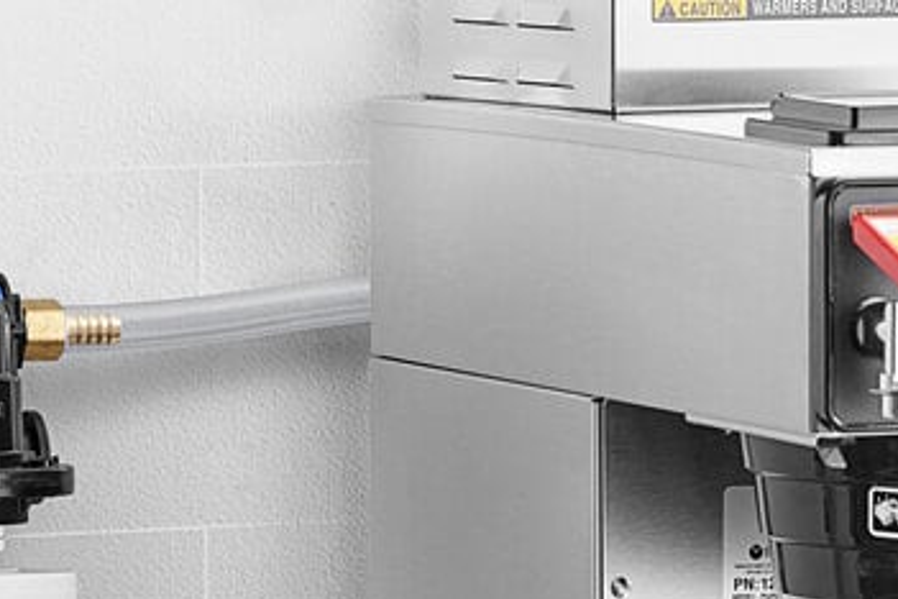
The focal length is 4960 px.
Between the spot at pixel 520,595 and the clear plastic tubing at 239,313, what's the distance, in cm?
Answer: My estimate is 30.3 cm.
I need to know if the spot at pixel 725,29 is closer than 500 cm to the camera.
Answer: Yes.
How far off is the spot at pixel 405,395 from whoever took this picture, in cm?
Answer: Its depth is about 231.2 cm.
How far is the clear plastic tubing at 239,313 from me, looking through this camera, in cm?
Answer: Looks like 245.2 cm.
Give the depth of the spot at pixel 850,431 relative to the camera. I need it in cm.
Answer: Roughly 198.8 cm from the viewpoint.
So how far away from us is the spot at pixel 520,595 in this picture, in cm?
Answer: Roughly 221.7 cm.
